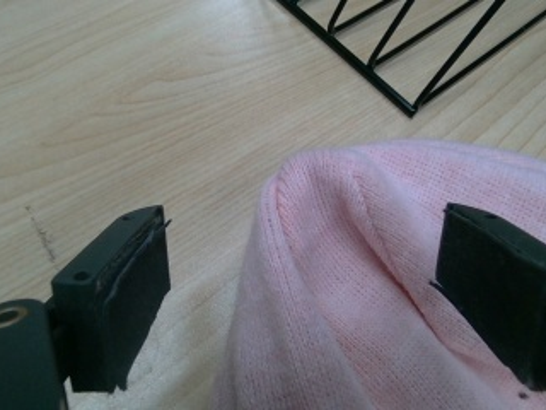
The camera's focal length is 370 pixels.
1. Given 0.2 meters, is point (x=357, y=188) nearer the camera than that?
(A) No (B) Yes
B
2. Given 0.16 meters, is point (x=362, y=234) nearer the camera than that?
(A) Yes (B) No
A
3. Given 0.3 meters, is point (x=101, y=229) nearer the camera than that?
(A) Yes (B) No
A
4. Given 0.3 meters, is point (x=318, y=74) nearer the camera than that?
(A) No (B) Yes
B
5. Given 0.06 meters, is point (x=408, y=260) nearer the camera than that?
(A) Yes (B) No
B
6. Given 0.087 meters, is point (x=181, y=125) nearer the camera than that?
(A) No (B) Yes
A
